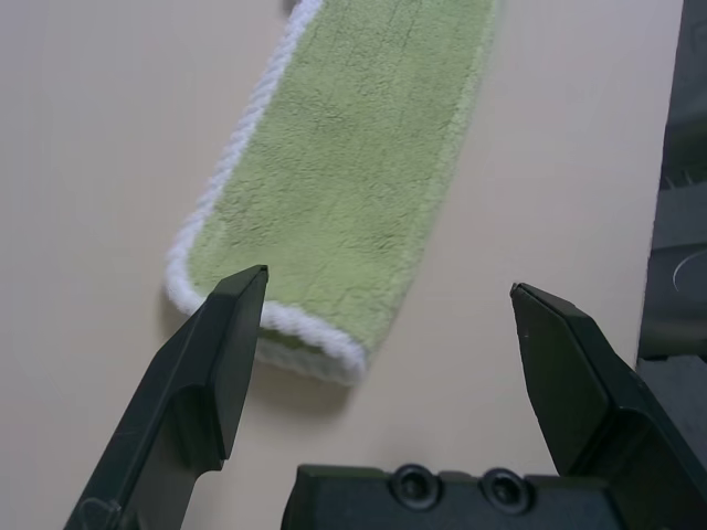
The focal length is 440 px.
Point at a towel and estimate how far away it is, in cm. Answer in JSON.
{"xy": [327, 187], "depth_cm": 19.6}
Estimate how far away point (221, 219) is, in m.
0.191
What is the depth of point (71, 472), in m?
0.172
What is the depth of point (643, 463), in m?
0.075
